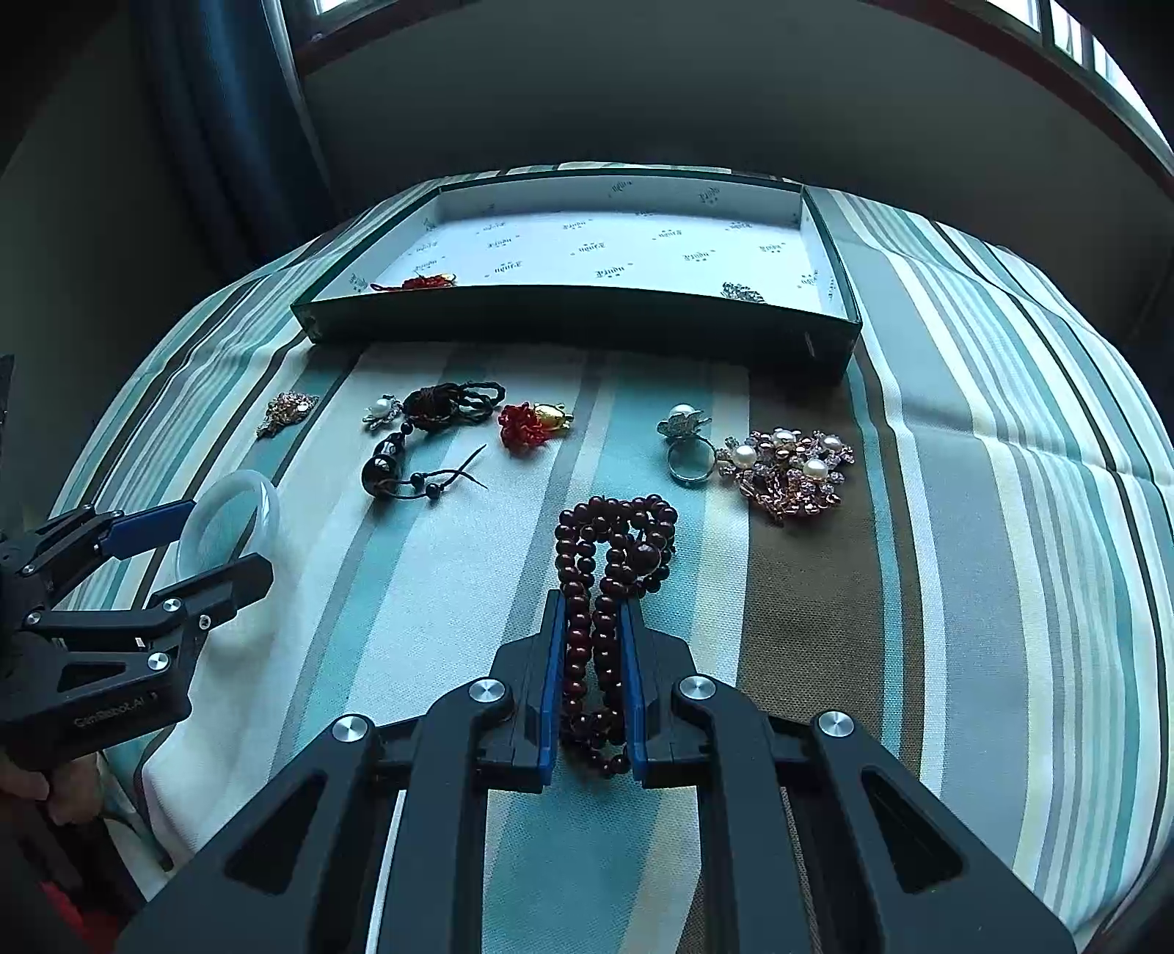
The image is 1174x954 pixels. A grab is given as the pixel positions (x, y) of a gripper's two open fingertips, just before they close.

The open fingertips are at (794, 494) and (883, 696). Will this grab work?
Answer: No

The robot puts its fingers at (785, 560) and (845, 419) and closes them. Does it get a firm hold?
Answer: Yes

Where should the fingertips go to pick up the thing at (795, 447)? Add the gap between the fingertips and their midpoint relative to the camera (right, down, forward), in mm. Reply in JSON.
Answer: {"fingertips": [[765, 400], [834, 567]], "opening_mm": 79, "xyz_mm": [78, -6, 157]}

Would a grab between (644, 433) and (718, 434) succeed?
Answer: Yes

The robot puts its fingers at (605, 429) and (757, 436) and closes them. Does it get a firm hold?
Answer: Yes

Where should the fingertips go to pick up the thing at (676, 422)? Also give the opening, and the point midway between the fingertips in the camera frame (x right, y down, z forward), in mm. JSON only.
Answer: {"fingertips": [[680, 403], [682, 462]], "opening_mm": 31, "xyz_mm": [35, -24, 173]}

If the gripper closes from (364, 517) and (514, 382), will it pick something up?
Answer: Yes

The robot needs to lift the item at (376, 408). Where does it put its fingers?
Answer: [[357, 505], [517, 385]]

